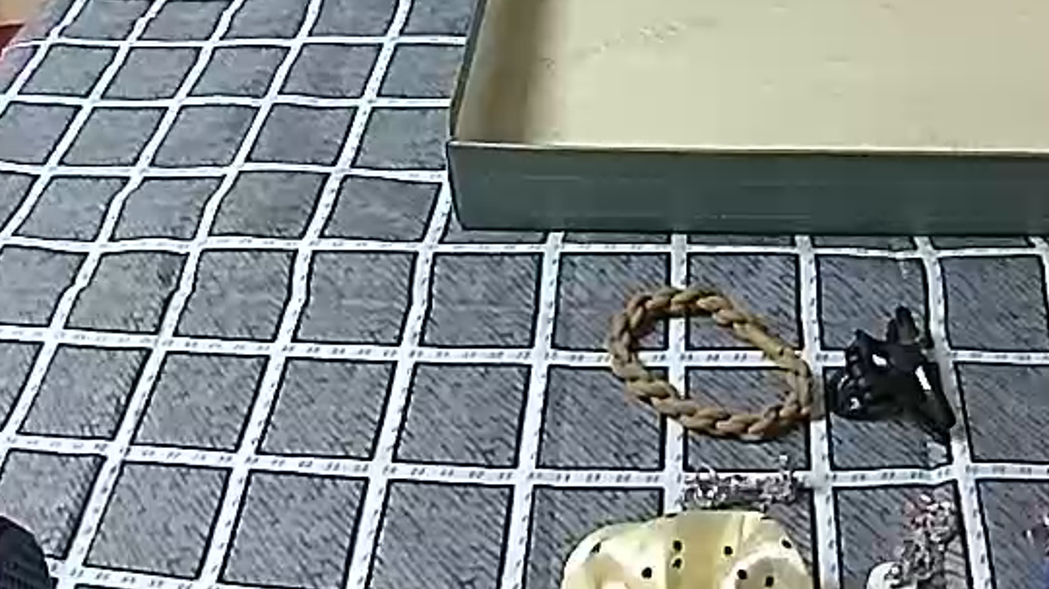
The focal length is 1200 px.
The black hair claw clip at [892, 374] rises 1.6 centimeters from the tabletop.
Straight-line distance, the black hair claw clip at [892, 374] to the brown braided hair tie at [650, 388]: 6.8 centimeters.
